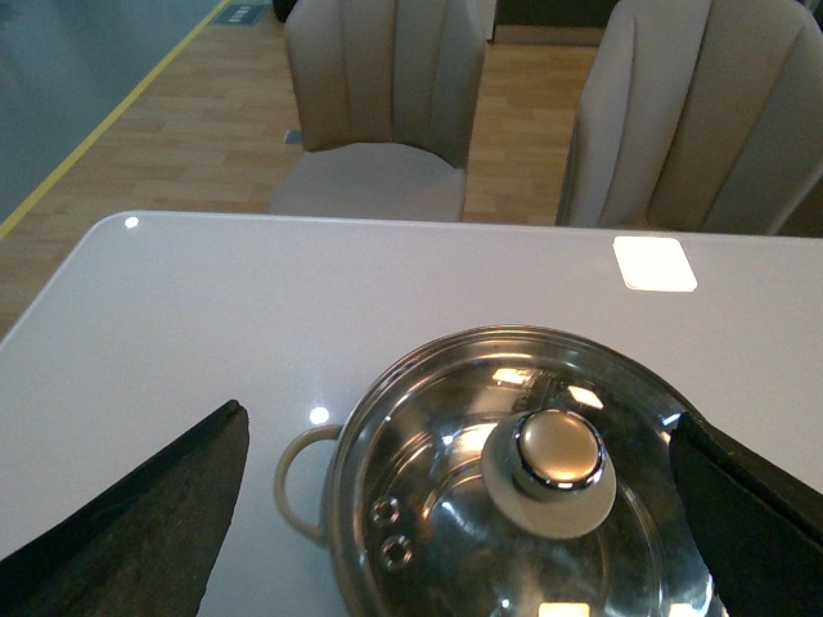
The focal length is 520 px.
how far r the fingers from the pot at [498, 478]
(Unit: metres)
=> Distance is 0.177 m.
